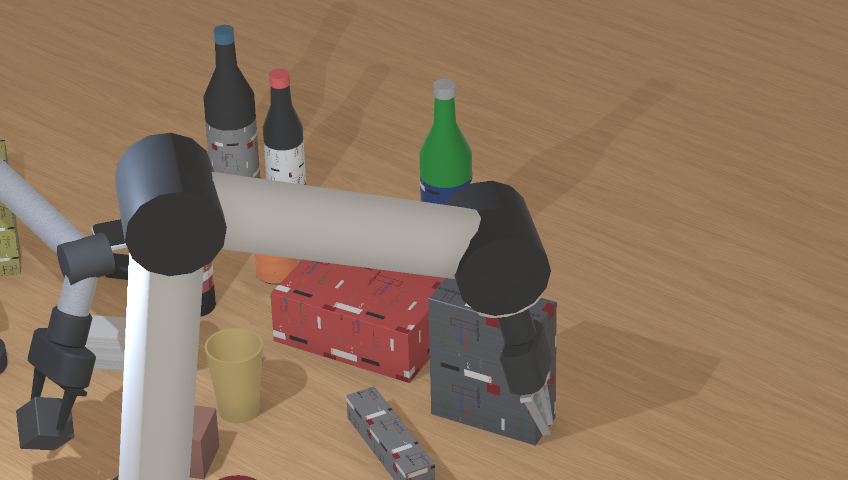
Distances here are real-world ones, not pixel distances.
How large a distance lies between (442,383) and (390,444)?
0.413ft

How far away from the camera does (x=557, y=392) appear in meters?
3.463

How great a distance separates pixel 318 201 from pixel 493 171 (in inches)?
44.95

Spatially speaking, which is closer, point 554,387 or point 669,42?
point 554,387

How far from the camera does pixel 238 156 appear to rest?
12.389ft

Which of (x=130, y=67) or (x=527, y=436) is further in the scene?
(x=130, y=67)

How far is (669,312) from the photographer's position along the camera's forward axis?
11.833 feet

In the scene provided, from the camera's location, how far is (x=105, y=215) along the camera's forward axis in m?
3.838

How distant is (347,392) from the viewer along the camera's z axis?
136.75 inches

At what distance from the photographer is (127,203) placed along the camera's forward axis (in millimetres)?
2707

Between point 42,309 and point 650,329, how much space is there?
876 mm

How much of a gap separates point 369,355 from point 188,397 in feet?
2.141

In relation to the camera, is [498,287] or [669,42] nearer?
[498,287]

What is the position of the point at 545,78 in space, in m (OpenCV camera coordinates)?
(0.199, -0.265, 4.133)

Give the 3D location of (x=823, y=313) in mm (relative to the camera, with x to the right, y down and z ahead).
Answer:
(570, 105, 3597)

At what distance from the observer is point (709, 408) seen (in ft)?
11.247

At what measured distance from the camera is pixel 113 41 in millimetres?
4261
